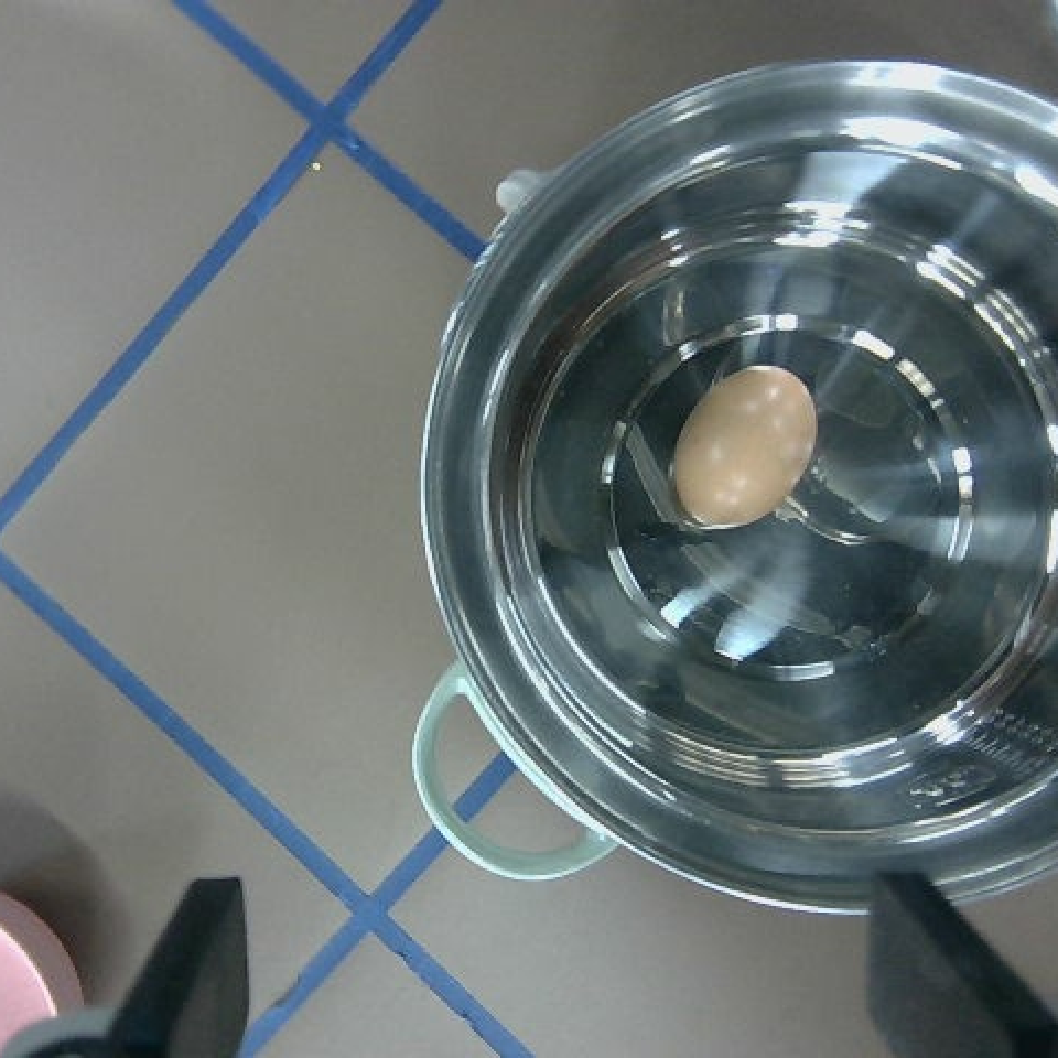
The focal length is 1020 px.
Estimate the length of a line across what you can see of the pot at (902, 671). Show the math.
True size ≈ 23.7 cm
Opposite edges: (792, 67), (792, 904)
Apparent size = 904 - 67 = 837 px
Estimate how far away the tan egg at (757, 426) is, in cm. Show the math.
True size ≈ 5.9 cm
Opposite edges: (694, 517), (794, 375)
Apparent size = √((794 - 694)² + (517 - 375)²) = 174 px
Distance = focal length · true size / apparent size = 1020 · 5.9 / 174 = 34.6 cm
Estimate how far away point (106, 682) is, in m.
0.447
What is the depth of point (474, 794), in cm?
42.7
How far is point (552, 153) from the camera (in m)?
0.430
